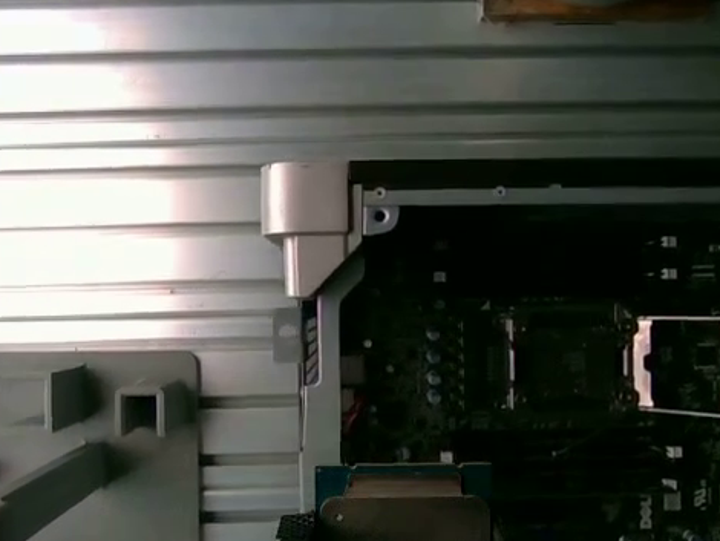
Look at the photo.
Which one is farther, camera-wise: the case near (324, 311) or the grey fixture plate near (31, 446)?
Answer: grey fixture plate
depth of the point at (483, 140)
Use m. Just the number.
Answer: 0.427
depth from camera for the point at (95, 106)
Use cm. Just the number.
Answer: 42.6
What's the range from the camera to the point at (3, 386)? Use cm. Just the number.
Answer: 40.8
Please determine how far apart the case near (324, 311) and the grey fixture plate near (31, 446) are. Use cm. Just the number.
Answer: 27.1
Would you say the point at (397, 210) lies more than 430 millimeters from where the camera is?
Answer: no
